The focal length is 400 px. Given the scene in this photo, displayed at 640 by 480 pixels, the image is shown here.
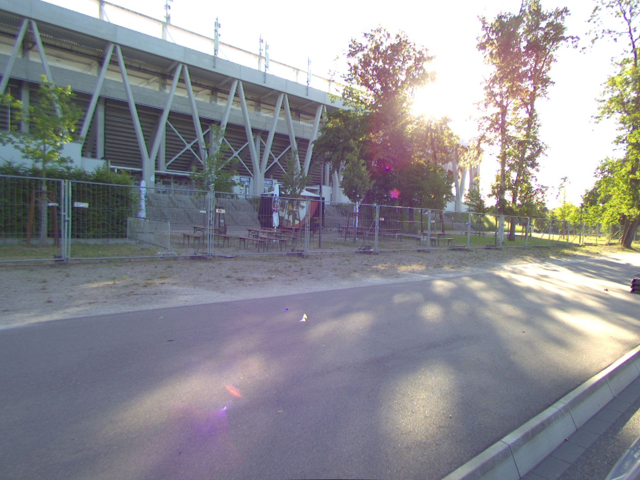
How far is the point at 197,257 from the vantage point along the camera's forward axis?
11.9 m

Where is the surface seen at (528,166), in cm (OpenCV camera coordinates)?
(1791, -606, 3337)

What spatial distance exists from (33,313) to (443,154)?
130 feet

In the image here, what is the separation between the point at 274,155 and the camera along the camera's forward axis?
78.6 metres

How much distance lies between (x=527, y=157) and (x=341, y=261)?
27870 millimetres

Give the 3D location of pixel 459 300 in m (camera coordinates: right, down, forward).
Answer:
(2.56, 1.07, 7.21)

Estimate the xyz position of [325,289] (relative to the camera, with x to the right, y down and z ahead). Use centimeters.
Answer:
(11, 94, 790)

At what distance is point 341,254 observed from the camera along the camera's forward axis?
14.9 meters

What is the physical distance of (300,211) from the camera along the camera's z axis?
3132 cm

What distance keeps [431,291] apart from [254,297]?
358cm

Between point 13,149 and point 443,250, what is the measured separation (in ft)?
59.4

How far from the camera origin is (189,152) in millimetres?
70261

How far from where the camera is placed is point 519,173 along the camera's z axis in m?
35.6

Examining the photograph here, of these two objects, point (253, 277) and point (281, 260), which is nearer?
point (253, 277)

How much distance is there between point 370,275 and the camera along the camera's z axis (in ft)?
33.0

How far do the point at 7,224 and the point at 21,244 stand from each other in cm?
156

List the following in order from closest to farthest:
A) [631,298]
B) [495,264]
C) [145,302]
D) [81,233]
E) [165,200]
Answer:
1. [145,302]
2. [631,298]
3. [495,264]
4. [81,233]
5. [165,200]

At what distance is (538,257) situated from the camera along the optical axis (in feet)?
55.9

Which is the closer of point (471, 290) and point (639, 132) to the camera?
point (471, 290)

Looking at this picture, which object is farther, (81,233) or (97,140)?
(97,140)

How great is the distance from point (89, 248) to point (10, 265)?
389 centimetres

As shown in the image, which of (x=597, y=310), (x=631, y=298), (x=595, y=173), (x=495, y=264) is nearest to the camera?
(x=597, y=310)

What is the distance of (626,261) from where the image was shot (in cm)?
1734
